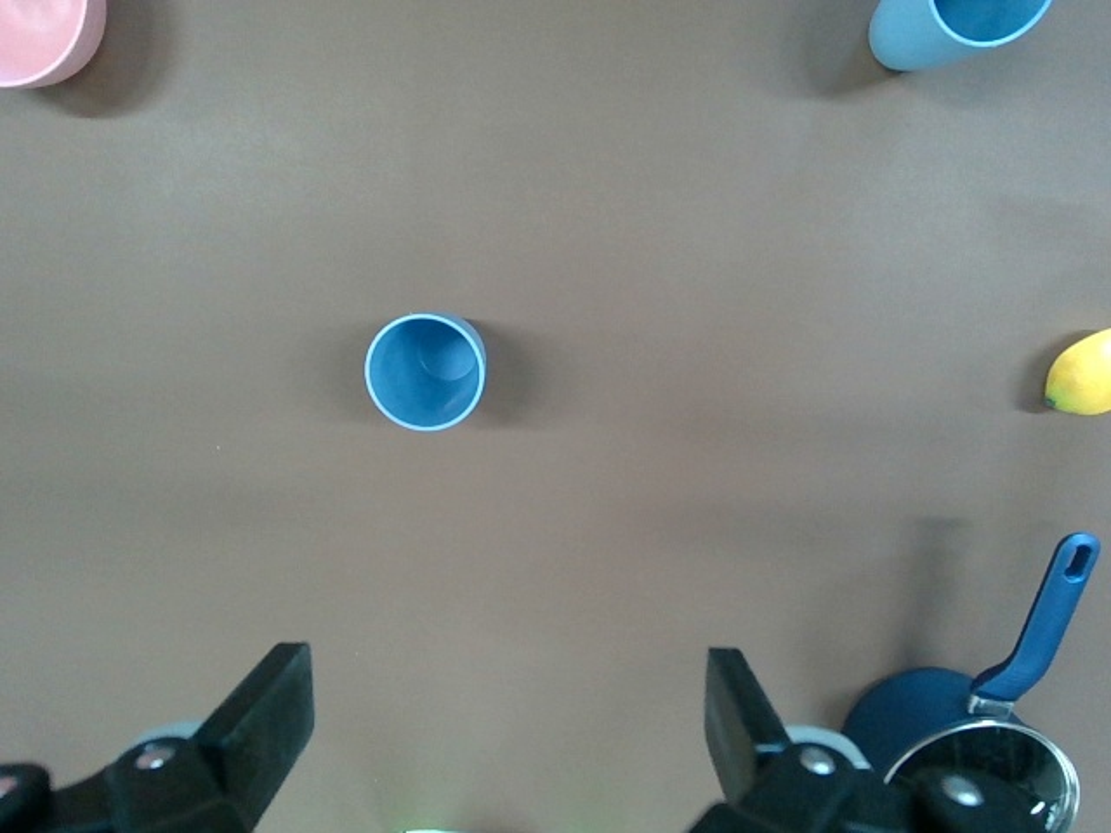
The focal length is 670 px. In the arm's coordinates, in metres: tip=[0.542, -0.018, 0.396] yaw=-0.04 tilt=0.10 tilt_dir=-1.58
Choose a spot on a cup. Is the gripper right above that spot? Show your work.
Cup: at (426, 360)
Going straight down, the gripper lands at: (540, 389)
Gap right in the picture ~ -0.091 m
Gap up in the picture ~ 0.027 m
Picture right, in the arm's axes = (cos(yaw), sin(yaw)) = (cos(-0.04), sin(-0.04)) = (0.999, -0.040)
Picture up, in the arm's axes = (-sin(yaw), cos(yaw)) = (0.040, 0.999)
Move = gap right * picture right + gap up * picture up = -0.091 * (0.999, -0.040) + 0.027 * (0.040, 0.999) = (-0.090, 0.031) m
Goal = tip + move = (0.542, -0.018) + (-0.090, 0.031) = (0.452, 0.013) m
Distance to move = sqrt((-0.090)**2 + 0.031**2) = 0.095 m
Lined up (within 0.02 m)? 0.095 >= 0.02, so no
